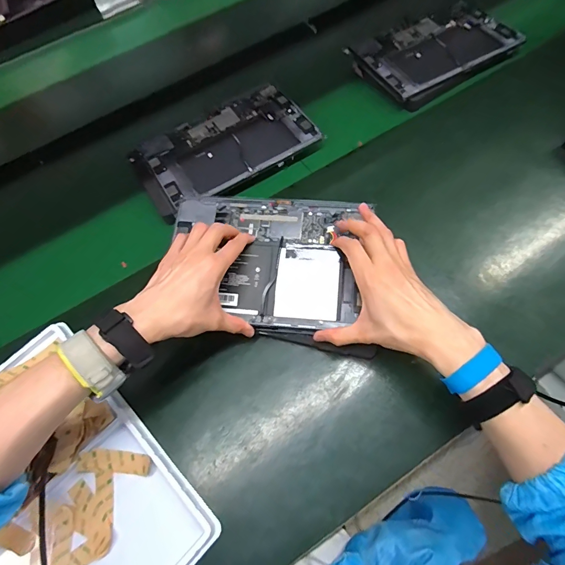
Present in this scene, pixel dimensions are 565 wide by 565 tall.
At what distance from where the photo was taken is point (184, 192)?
527 mm

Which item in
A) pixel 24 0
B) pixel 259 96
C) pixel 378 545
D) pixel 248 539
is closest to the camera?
pixel 248 539

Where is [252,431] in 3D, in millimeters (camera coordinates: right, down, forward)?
(-35, 173, 410)

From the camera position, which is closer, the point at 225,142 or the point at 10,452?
the point at 10,452

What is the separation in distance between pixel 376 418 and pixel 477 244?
266 mm

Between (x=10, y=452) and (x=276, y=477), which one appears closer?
(x=10, y=452)

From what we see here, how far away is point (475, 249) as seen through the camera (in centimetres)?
47.0

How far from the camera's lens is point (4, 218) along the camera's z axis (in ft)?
2.184

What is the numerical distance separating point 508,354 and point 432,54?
0.525 m

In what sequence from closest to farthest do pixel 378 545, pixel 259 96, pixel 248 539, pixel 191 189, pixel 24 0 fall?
pixel 248 539
pixel 378 545
pixel 191 189
pixel 259 96
pixel 24 0

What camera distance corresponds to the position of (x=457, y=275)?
46.3 centimetres

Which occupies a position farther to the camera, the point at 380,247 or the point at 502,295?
the point at 502,295

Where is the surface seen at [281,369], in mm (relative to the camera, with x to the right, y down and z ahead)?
(-2, 106, 432)

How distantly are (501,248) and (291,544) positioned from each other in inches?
17.00

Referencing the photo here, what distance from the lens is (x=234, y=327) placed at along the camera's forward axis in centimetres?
39.3

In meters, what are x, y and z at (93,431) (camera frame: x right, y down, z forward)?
(-0.217, 0.171, 0.406)

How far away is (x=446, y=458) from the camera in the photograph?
3.285 ft

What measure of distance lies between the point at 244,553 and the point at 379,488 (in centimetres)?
15.3

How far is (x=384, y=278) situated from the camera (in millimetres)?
364

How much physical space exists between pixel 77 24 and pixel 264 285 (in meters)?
0.837

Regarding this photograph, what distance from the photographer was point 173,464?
39.2 centimetres

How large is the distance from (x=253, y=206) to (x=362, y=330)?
21.6cm

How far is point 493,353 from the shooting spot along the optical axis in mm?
329
